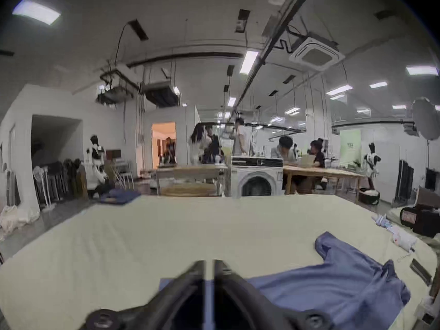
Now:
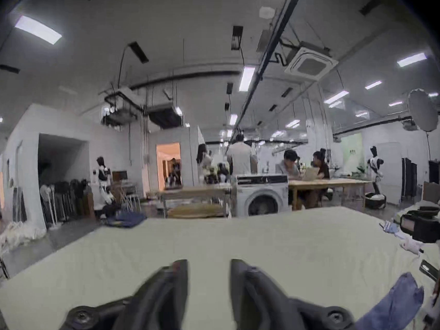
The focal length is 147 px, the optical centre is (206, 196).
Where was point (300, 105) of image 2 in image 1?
[301, 93]
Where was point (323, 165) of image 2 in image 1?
[320, 155]
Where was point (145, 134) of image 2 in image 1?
[141, 113]
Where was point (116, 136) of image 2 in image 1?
[111, 114]
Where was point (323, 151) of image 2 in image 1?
[320, 140]
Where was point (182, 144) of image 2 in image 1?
[178, 123]
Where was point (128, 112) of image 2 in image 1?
[124, 90]
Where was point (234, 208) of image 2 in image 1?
[227, 188]
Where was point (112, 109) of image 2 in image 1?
[107, 87]
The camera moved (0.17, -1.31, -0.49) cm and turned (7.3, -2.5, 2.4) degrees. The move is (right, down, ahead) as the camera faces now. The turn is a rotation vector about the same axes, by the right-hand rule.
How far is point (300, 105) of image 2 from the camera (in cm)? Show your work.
In image 1: (301, 93)
Lens distortion: too large to triangulate
Depth: about 547.6 cm
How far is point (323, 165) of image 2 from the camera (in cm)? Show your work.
In image 1: (320, 155)
Lens distortion: too large to triangulate
Depth: about 204.7 cm
